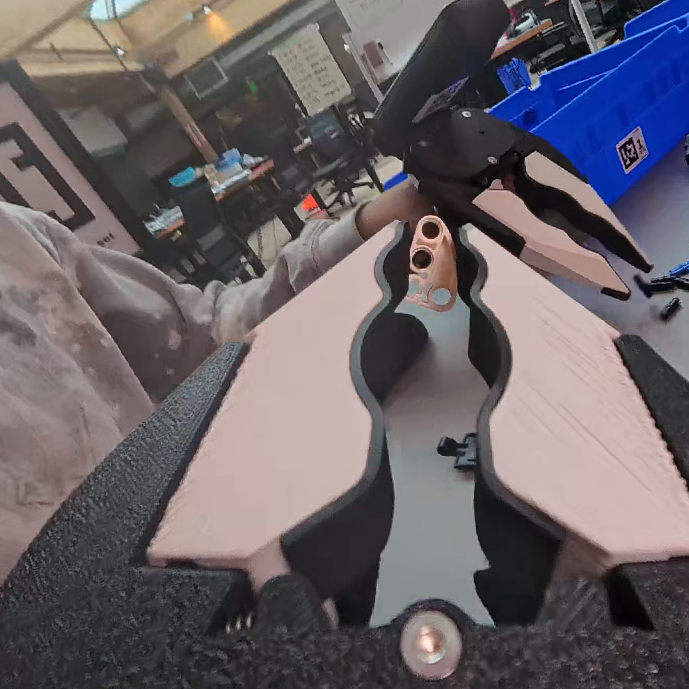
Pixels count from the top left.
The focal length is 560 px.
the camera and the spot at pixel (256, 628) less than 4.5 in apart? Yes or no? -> yes
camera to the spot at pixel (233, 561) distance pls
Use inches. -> It's 2.7 in away.
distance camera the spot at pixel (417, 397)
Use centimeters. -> Somewhere near 38.9 cm.
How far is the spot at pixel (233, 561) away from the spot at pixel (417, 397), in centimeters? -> Roughly 32.8 cm.
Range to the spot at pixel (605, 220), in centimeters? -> That's 30.3 cm.
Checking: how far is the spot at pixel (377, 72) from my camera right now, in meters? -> Somewhere near 2.383 m.
